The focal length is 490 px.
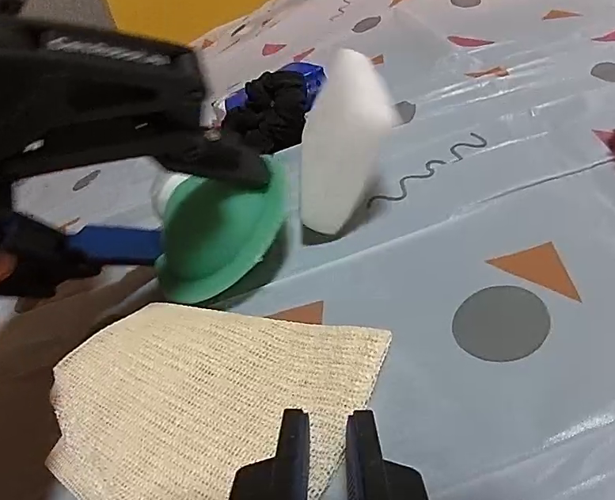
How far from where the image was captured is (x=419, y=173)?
0.22 meters

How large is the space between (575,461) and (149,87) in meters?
0.15

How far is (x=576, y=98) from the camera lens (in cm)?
22.6

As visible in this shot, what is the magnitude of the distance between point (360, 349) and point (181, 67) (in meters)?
0.10

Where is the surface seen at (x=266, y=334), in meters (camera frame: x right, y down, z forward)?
(-0.014, 0.030, 0.169)

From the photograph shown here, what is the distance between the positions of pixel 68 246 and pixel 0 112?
0.310 ft

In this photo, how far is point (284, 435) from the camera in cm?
10.8

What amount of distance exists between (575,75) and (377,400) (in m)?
0.23

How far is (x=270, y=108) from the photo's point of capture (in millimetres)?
275

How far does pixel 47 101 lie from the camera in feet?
0.37

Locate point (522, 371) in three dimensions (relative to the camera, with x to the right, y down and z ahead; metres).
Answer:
(0.060, 0.033, 0.123)

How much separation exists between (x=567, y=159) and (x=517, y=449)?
13.8 cm

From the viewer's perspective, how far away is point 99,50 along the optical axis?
0.382 ft

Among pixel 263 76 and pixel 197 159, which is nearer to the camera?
pixel 197 159

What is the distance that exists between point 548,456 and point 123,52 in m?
0.15

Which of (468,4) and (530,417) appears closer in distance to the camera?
(530,417)

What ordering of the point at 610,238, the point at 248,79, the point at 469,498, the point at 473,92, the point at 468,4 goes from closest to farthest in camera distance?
the point at 469,498 → the point at 610,238 → the point at 473,92 → the point at 468,4 → the point at 248,79

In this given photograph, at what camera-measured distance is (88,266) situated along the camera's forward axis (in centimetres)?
20.2

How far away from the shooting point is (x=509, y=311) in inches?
5.60

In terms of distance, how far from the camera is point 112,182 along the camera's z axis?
0.37m

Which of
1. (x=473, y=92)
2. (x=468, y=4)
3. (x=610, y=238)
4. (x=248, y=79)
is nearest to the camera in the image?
(x=610, y=238)

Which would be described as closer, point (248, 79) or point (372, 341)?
point (372, 341)

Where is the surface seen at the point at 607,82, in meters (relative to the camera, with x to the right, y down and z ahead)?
(0.170, -0.101, 0.230)
